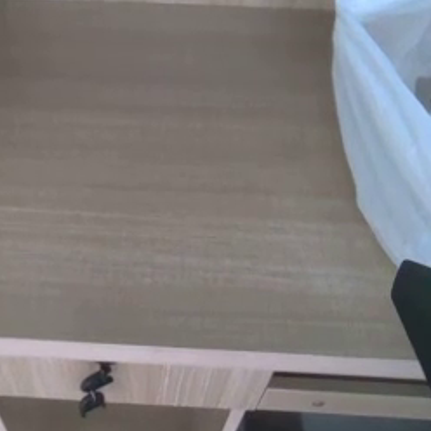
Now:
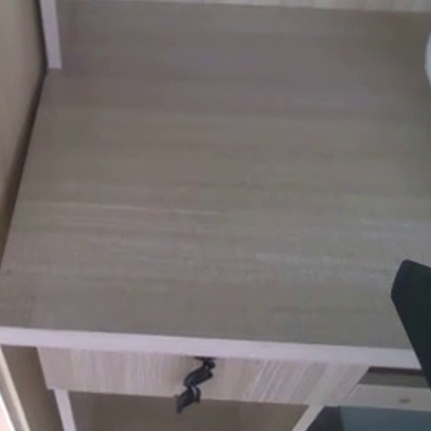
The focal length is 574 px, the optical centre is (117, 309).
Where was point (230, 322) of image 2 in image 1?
[121, 326]
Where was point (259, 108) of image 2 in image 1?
[177, 109]
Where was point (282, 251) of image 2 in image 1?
[183, 253]
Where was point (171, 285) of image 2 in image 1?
[66, 289]
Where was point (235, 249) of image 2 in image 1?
[136, 252]
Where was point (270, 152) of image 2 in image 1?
[183, 153]
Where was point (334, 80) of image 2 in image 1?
[257, 81]
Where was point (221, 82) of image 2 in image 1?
[142, 83]
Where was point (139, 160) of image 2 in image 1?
[49, 162]
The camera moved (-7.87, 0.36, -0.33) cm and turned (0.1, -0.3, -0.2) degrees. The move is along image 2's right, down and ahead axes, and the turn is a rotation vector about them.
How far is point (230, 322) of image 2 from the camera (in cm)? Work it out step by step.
Same point in image 1: (121, 326)
Lens distortion: small
Without the rotation = (121, 326) rotated by (-0.1, 0.3, 0.2) degrees = (124, 327)
Parallax in x = 124 − 230 = -106 px
Pixels from centre = 124 − 117 = 7 px
Depth = (focal length × move right − pixels from centre × move ahead) ÷ parallax = (574 × (-7.87) − 7 × (-0.33)) ÷ (-106) = (-4517.38 − (-2.31)) ÷ (-106) = -4515.07 ÷ (-106) = 42.6 cm
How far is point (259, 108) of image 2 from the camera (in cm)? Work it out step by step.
Same point in image 1: (177, 109)
Lens distortion: small
Without the rotation = (177, 109) rotated by (-0.1, 0.3, 0.2) degrees = (181, 110)
Parallax in x = 181 − 259 = -78 px
Pixels from centre = 181 − 117 = 64 px
Depth = (focal length × move right − pixels from centre × move ahead) ÷ parallax = (574 × (-7.87) − 64 × (-0.33)) ÷ (-78) = (-4517.38 − (-21.12)) ÷ (-78) = -4496.26 ÷ (-78) = 57.6 cm
